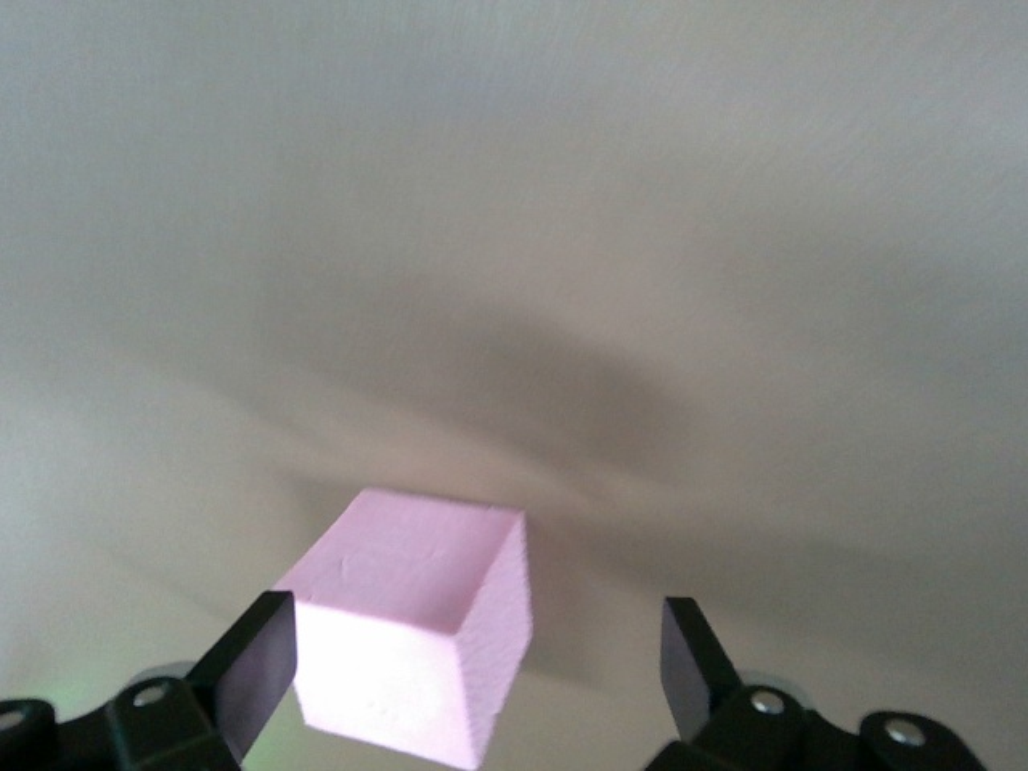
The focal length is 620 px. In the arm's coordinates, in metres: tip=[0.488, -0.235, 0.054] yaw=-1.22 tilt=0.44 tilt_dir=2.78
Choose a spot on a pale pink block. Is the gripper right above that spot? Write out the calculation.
Pale pink block: pixel (412, 590)
Where the gripper would land: (538, 504)
Error right in the image ≈ -0.028 m
Error up in the image ≈ -0.008 m
Image right, in the arm's axes = (cos(yaw), sin(yaw)) = (cos(-1.22), sin(-1.22)) = (0.344, -0.939)
Image up, in the arm's axes = (-sin(yaw), cos(yaw)) = (0.939, 0.344)
Move = error right × image right + error up × image up = -0.028 × (0.344, -0.939) + (-0.008) × (0.939, 0.344) = (-0.017, 0.024) m
Target = tip + move = (0.488, -0.235) + (-0.017, 0.024) = (0.471, -0.211) m
Length of the move = √((-0.017)² + 0.024²) = 0.029 m
Lined up (within 0.02 m)? 0.029 ≥ 0.02, so no
